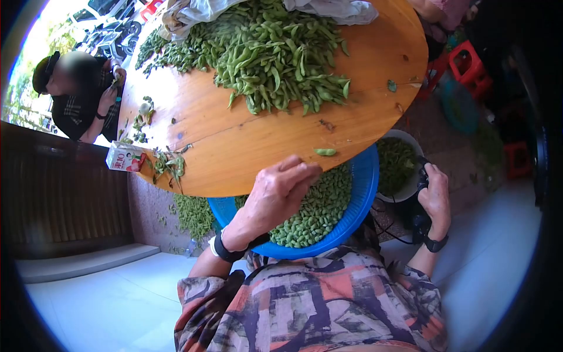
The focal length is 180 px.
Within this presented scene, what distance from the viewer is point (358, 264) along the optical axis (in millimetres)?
242

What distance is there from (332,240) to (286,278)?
0.141 metres

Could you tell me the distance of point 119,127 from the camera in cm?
46.2

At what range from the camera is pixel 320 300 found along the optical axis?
203 millimetres

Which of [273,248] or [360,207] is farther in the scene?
[273,248]

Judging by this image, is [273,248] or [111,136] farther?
[111,136]

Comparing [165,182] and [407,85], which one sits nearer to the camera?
[407,85]

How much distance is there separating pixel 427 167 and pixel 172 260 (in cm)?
153.9

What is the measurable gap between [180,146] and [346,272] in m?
0.426

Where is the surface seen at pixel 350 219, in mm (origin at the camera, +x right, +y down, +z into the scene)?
(170, 115, 351)

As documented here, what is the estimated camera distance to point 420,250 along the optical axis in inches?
10.24

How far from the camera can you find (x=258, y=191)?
23.9cm

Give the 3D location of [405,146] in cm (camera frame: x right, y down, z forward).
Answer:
(61.1, -9.1, 65.6)

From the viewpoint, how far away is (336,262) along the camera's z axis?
0.272m

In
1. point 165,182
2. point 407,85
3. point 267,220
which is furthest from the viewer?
point 165,182

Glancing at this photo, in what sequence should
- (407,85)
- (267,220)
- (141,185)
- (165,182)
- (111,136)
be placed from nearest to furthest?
(267,220) → (407,85) → (165,182) → (111,136) → (141,185)

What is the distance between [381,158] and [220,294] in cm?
80.8

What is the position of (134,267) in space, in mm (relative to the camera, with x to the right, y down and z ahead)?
(-965, 709, 831)

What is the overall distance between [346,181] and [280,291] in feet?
1.054

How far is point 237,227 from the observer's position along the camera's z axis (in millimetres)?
248

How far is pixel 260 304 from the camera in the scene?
0.699ft

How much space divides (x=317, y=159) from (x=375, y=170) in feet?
0.432

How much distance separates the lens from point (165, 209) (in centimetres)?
126.1
